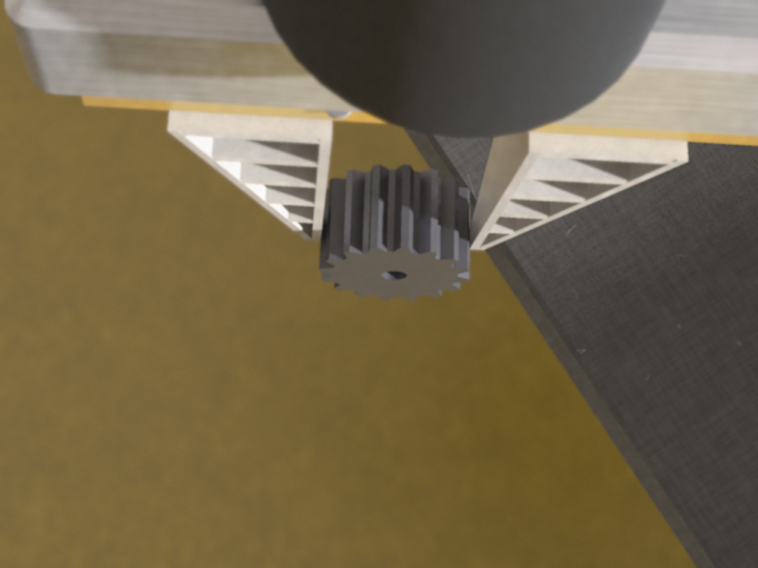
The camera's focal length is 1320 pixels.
The Euclidean distance from the spot at pixel [434, 291] to the gear at [395, 233] measures 3 centimetres.
Seen from the camera, the gear at [395, 233] lies at a depth of 30 centimetres.
The Euclidean distance from the spot at pixel [260, 45] to the spot at pixel [374, 303] measures 121 centimetres.
Seen from the camera, the spot at pixel [260, 45] lies at a depth of 21 centimetres.
